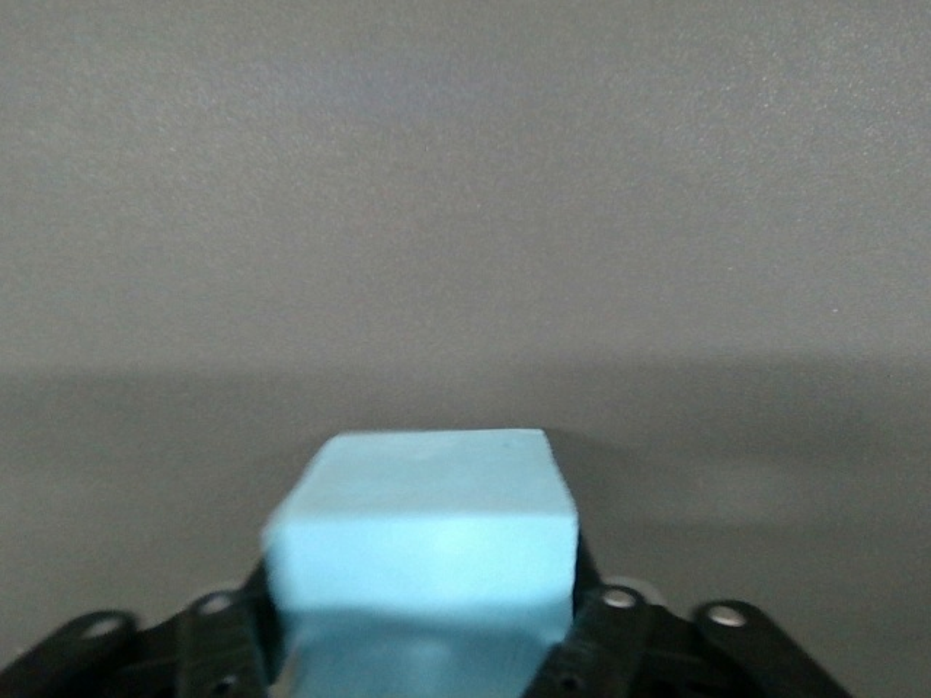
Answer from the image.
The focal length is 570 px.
How far are the gripper fingertips from the blue block at (422, 531)? Answer in mm. Digits only. Answer: 59
